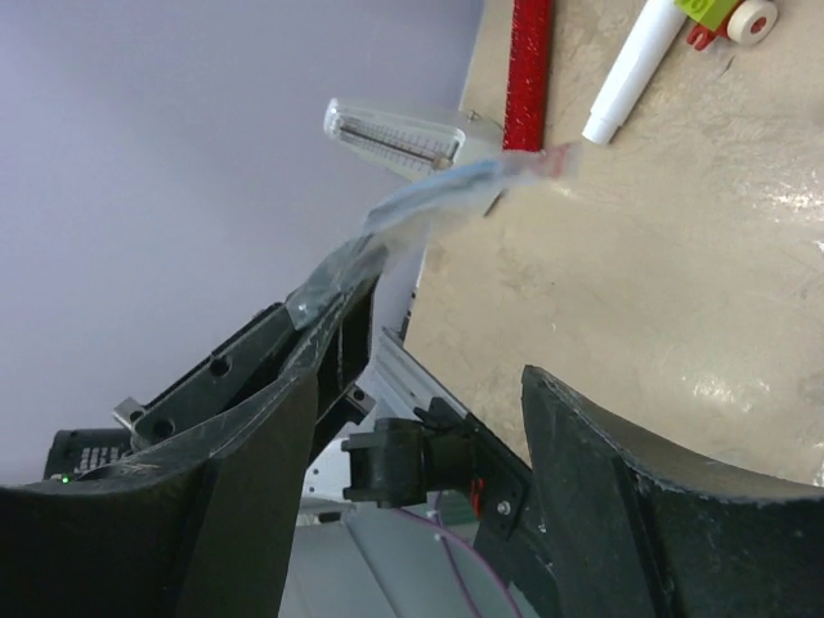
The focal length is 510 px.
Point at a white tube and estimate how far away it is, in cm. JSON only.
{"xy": [657, 28], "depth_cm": 38.4}
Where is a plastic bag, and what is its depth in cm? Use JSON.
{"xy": [430, 206], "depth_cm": 19.6}
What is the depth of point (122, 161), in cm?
58.6
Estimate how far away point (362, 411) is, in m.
0.265
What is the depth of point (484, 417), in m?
0.582
